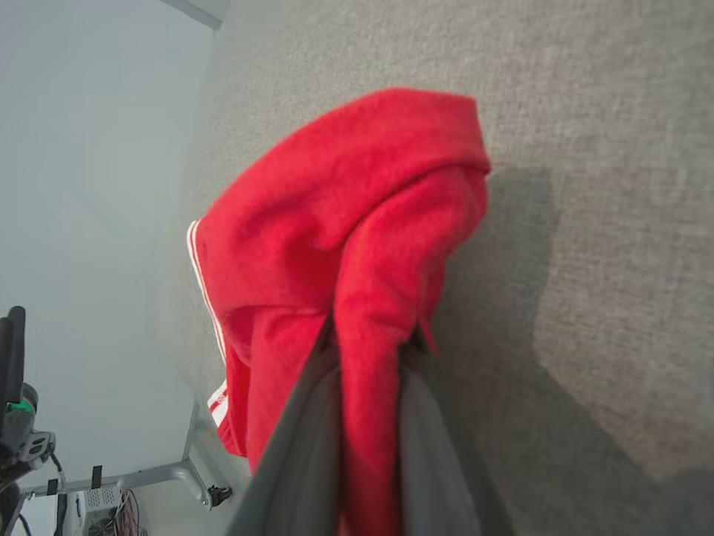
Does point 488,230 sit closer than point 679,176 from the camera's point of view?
No

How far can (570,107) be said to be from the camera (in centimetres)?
10.8

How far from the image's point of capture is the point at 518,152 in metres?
0.119

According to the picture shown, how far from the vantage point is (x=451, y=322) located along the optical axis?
13.1 centimetres

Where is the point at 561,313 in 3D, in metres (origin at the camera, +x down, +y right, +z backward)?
(0.013, 0.058, -0.104)

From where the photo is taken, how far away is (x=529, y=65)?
0.392ft

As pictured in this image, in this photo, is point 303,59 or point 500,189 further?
point 303,59

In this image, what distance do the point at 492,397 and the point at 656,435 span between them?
42 millimetres

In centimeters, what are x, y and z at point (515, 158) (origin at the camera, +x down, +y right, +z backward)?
(-3.6, 5.2, -11.9)

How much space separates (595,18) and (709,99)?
42 mm

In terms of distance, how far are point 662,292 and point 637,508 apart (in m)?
0.053

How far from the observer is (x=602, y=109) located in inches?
4.02

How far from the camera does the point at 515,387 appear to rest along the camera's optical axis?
11.2cm

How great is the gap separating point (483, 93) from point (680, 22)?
5.6 centimetres

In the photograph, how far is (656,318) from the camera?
0.290 ft

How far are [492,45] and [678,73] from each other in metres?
0.061

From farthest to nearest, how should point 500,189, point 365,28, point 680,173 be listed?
1. point 365,28
2. point 500,189
3. point 680,173

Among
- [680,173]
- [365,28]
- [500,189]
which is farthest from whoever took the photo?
[365,28]

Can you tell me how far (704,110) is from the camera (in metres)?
0.085

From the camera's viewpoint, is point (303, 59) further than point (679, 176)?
Yes

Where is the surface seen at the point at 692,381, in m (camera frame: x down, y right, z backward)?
(0.026, 0.077, -0.082)

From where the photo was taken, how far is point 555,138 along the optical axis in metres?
0.111

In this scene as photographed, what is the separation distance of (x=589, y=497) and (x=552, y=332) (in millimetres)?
44
